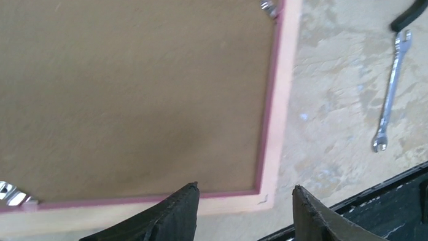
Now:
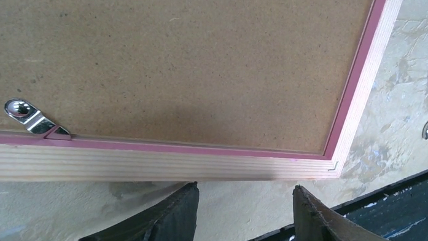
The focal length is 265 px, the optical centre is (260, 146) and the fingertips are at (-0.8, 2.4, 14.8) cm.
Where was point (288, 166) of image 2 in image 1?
[221, 204]
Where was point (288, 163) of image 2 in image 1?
[220, 201]
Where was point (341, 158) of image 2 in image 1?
[271, 191]
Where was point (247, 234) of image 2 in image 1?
out of view
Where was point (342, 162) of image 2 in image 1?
[273, 193]
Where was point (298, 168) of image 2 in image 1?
[230, 204]
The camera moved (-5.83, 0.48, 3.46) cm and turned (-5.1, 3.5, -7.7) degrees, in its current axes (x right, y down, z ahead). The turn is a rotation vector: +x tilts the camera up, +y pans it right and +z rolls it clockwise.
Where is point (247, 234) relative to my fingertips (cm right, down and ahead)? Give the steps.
In image 1: out of view, so can't triangulate
Depth by eye ~ 19.5 cm
Right of the camera = (x - centre x) * depth / focal length = (247 - 260) * 19.5 / 265 = -1.0 cm
Down from the camera = (y - centre y) * depth / focal length = (234 - 146) * 19.5 / 265 = 6.5 cm
From the fingertips = (right, down, depth) - fingertips = (-1.0, 6.5, 19.5) - (-0.8, 2.4, 14.8) = (-0.2, 4.1, 4.7) cm
Would the fingertips close on that exact spot? no
